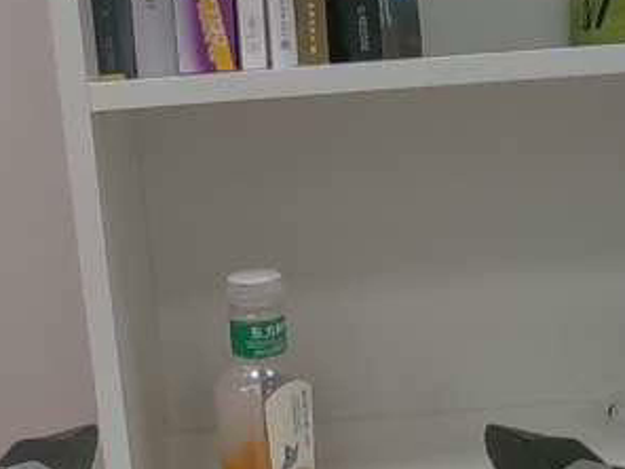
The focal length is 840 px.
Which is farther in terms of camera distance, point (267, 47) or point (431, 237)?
point (431, 237)

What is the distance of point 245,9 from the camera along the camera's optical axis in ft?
1.884

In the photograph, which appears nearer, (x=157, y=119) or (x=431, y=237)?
(x=157, y=119)

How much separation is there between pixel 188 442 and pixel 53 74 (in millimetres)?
362

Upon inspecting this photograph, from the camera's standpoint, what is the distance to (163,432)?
30.23 inches

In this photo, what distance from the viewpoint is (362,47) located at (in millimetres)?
572

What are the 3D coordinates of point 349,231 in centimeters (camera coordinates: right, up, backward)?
(3.4, 0.3, -79.1)

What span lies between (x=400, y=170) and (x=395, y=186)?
0.016 metres

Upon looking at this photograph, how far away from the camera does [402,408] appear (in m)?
0.828

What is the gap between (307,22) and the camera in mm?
559

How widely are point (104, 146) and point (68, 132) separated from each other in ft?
0.285

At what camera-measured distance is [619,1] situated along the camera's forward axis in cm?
73.7

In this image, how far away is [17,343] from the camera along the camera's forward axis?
78.7 centimetres

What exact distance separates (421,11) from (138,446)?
1.466 ft

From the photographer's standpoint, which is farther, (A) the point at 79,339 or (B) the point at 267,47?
(A) the point at 79,339

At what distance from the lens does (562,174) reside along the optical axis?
798 mm

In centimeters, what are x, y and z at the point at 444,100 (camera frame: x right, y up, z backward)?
(10.1, 10.3, -65.5)

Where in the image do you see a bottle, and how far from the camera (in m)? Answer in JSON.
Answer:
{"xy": [262, 421], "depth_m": 0.575}
